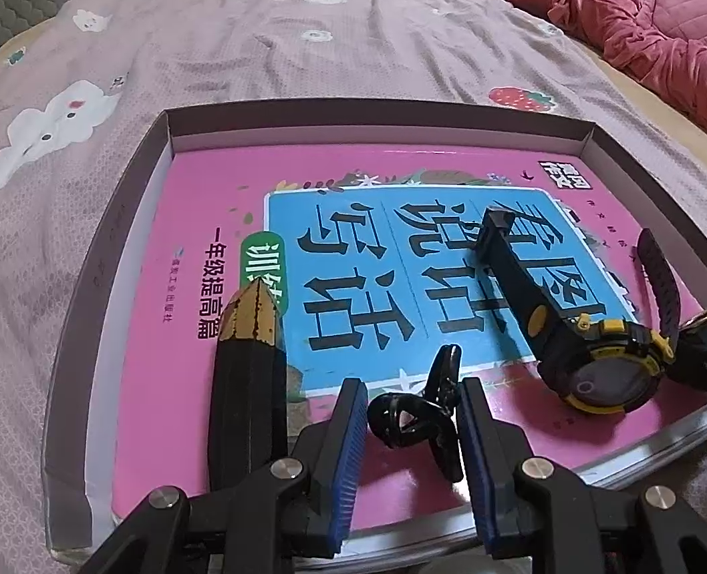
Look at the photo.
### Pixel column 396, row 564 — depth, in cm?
7.9

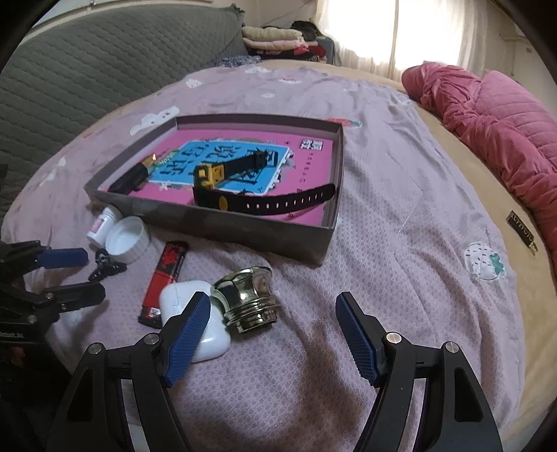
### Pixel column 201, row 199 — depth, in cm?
16.4

